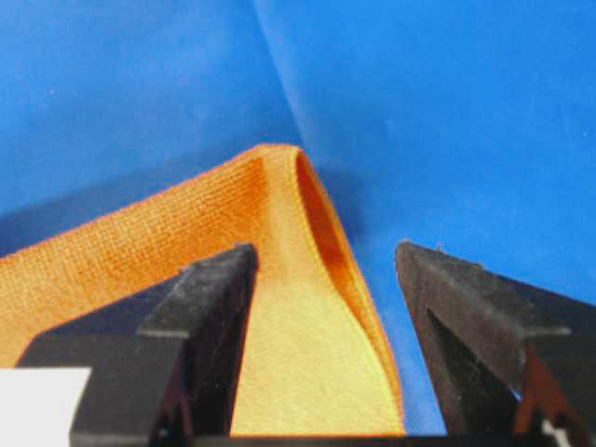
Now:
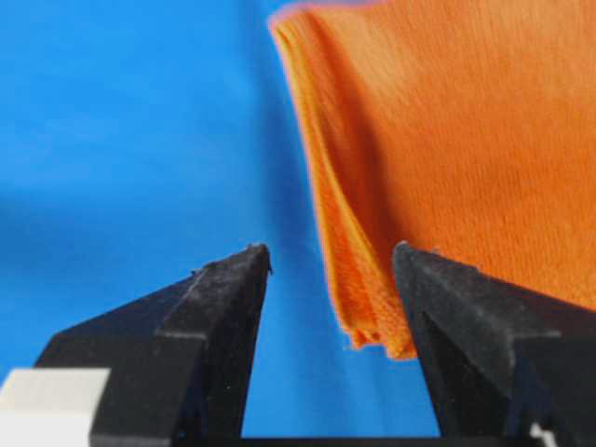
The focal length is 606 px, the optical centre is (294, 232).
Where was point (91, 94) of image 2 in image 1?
out of view
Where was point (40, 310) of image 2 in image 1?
out of view
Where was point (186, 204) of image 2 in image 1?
out of view
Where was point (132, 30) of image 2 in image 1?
out of view
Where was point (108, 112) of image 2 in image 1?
out of view
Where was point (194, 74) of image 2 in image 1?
out of view
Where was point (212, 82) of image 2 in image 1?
out of view
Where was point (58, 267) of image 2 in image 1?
out of view
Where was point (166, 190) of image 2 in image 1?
out of view
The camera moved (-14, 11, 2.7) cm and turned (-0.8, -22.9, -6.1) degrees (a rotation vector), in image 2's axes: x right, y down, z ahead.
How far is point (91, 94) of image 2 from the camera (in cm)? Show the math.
Same point in image 1: out of view, so can't triangulate
Depth ≈ 29.3 cm
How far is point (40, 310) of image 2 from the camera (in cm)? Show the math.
Same point in image 1: out of view, so can't triangulate
Depth ≈ 28.0 cm
